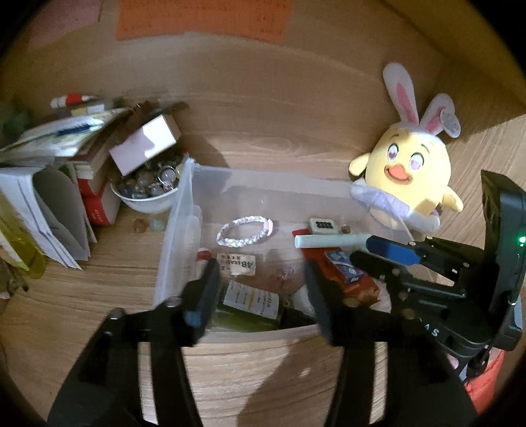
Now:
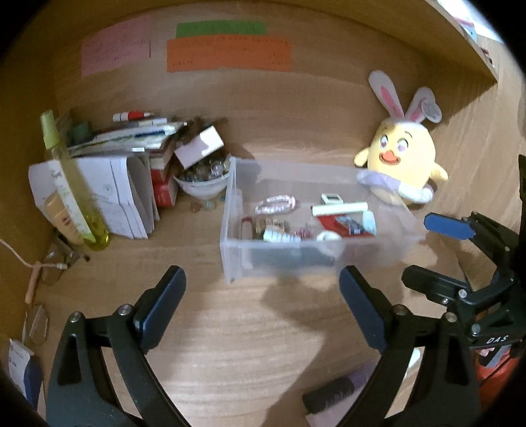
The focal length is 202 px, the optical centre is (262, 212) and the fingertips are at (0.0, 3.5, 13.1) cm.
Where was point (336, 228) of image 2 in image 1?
[326, 268]
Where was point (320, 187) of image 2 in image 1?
[306, 204]
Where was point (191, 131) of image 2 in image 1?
[129, 123]
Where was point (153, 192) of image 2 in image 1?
[84, 208]
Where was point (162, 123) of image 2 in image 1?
[98, 111]
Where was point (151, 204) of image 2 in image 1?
[83, 224]
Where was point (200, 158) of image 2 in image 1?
[143, 161]
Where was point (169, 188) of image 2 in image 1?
[104, 201]
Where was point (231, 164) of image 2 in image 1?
[183, 171]
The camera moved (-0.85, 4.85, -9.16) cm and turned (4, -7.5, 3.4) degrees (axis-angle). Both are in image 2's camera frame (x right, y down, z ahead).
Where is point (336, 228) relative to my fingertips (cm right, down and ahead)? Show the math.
In image 1: (326, 268)
Lens distortion: small
With the camera's turn undone = (326, 268) rotated by (-4, 7.5, -3.4) degrees = (362, 282)
Shift in y = 282 - 228 = 54 px
Pixels from centre = 282 - 212 = 70 px
Depth = (focal length * move down - pixels from centre * move ahead) / shift = (202 * 4.85 - 70 * (-9.16)) / 54 = (979.7 - (-641.2)) / 54 = 1620.9 / 54 = 30.0 cm
Right of the camera ~ 11.5 cm
Down from the camera ~ 2.5 cm
From the fingertips = (right, down, depth) - fingertips = (11.5, 2.5, 30.0) - (0.0, 3.5, 13.1) = (11.5, -1.0, 16.9) cm
If I closed now, would that point be between the fingertips? no
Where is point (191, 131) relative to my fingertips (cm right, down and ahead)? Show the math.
In image 1: (129, 123)
Lens distortion: too large to triangulate
Depth by eye ~ 26.2 cm
Right of the camera ~ -10.3 cm
Down from the camera ~ -11.7 cm
From the fingertips = (right, down, depth) - fingertips = (-10.3, -11.7, 26.2) - (0.0, 3.5, 13.1) = (-10.3, -15.2, 13.1) cm
If I closed now, would that point be between the fingertips? no
